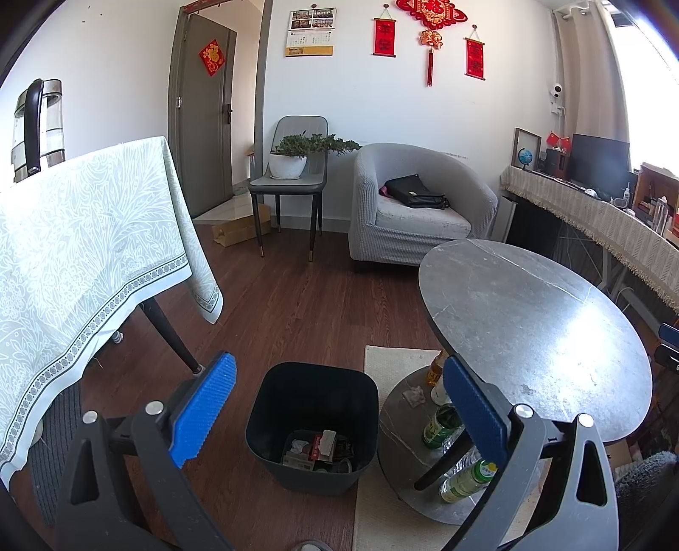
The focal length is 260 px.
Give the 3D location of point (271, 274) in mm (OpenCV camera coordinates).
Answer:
(-341, -31, 1332)

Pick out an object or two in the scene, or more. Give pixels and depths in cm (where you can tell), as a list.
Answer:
- plant (293, 170): 135.6 cm
- pale green cloth (85, 263)
- grey armchair (420, 208): 125.9 cm
- black trash bin (313, 394): 55.1 cm
- crumpled scrap (414, 394): 61.0 cm

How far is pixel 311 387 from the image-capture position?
537 millimetres

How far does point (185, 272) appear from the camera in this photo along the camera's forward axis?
0.453 m

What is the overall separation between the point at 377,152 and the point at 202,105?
1761 mm

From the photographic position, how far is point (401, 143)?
1.503 meters

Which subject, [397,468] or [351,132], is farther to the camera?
[351,132]

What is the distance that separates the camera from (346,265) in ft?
4.762

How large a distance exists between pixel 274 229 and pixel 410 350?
1.364 m

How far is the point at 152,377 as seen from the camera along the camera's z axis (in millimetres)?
704

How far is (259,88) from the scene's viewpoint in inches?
54.25

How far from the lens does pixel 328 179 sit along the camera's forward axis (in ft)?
5.438

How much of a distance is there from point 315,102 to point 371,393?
169.2cm

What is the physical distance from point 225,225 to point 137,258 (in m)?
1.457

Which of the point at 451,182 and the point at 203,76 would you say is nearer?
the point at 451,182

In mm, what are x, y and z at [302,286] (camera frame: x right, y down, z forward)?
(-168, 28, 1252)

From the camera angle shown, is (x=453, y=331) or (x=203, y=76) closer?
(x=453, y=331)

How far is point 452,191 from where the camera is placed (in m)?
1.311
